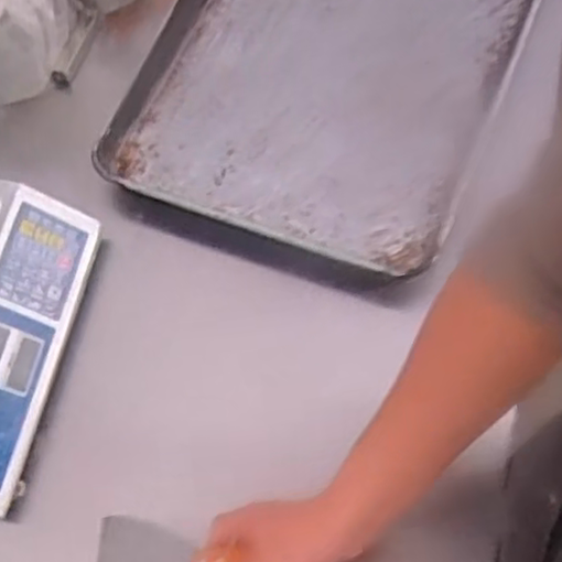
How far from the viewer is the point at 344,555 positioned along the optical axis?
57.6cm

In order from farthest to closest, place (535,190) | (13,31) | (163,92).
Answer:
(163,92) → (13,31) → (535,190)

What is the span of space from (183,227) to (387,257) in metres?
0.236

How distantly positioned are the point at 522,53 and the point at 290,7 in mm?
299

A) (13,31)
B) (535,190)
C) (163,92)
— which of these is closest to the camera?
(535,190)

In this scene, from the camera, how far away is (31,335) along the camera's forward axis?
0.786 meters

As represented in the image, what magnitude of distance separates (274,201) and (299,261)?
91 mm

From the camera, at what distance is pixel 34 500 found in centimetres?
78.4

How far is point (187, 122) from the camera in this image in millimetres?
960

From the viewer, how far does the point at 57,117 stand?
1.015 m

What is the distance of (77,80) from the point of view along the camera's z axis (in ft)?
3.300

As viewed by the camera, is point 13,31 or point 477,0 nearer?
point 13,31

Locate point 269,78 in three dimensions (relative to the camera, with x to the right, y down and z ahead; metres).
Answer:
(-0.015, -0.245, 0.979)

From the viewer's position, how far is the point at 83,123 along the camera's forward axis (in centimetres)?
103.5

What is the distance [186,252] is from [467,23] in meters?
0.452

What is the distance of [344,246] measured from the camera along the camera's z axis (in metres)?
0.869

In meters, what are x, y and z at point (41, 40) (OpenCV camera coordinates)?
(-0.278, -0.274, 0.914)

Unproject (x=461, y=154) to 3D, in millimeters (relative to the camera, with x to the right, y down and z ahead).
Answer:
(206, -140, 902)

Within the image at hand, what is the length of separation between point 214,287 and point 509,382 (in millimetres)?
479

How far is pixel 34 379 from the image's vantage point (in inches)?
30.44

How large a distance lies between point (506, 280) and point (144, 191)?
50.0 centimetres
